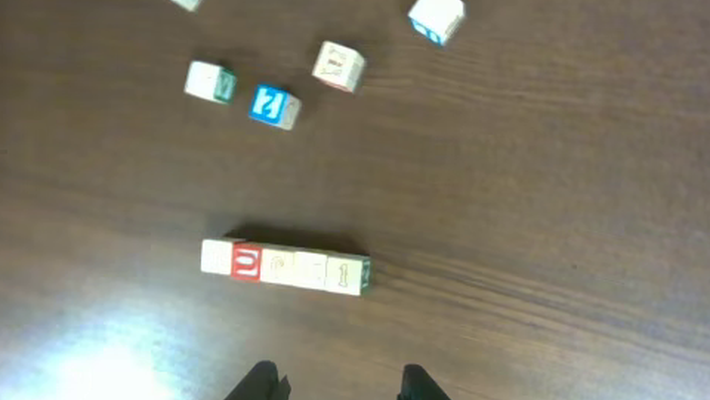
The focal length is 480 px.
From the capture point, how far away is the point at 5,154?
53.8 centimetres

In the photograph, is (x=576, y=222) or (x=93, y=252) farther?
(x=93, y=252)

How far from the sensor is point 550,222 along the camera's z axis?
0.387 metres

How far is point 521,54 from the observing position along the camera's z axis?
0.395 m

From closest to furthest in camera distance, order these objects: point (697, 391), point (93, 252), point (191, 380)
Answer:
point (697, 391) → point (191, 380) → point (93, 252)

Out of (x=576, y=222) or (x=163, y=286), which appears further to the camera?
(x=163, y=286)

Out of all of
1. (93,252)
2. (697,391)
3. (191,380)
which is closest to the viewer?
(697,391)

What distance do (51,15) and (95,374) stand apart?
1.309 ft

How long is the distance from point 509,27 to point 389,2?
0.341ft

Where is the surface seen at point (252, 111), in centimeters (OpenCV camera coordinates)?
(-9.1, -7.8, 42.3)

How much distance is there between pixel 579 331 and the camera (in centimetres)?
38.0

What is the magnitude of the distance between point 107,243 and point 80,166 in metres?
0.090

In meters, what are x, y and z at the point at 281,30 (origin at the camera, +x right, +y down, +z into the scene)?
(-0.069, -0.158, 0.450)

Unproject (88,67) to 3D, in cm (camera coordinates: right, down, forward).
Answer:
(-28.9, -14.3, 50.8)

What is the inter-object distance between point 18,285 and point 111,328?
0.452 feet

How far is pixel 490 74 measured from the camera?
40.1 centimetres

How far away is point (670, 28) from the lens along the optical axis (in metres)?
0.368

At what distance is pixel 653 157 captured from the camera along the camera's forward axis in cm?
37.0

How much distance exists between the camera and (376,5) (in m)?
0.427

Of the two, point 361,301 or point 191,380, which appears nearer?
point 361,301

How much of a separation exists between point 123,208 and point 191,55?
17.3 cm

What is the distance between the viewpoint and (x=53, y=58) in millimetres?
521

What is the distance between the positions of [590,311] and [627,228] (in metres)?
0.070
